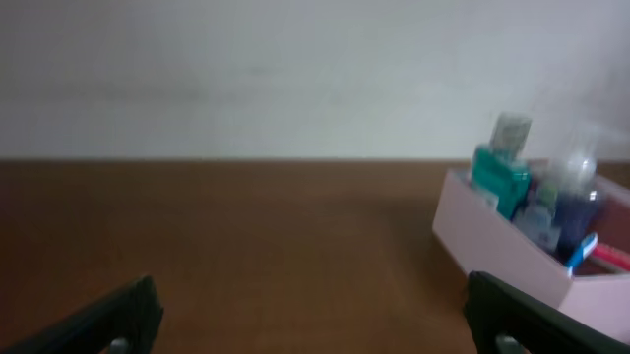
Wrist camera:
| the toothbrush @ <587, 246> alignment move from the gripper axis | 31.5 centimeters to the right, 16.1 centimeters down |
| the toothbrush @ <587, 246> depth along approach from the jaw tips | 22.4 centimeters |
